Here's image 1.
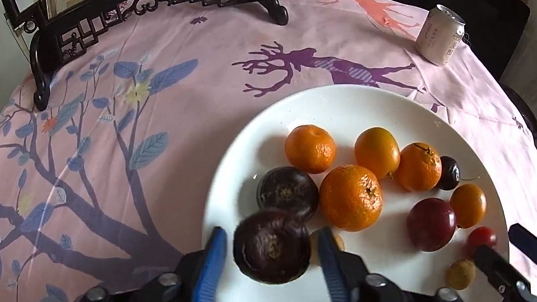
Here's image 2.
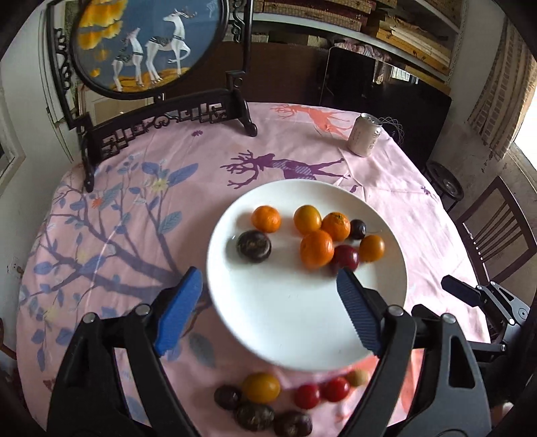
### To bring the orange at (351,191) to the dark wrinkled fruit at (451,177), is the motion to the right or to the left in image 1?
Right.

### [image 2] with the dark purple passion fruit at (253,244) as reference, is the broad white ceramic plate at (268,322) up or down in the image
Down.

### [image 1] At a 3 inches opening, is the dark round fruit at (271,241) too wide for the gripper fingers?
No.

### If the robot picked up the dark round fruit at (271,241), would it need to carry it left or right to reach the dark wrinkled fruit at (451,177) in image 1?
Right.

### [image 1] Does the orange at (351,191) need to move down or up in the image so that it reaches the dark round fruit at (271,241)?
Down.

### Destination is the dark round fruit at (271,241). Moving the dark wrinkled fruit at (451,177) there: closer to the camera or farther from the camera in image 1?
Closer.

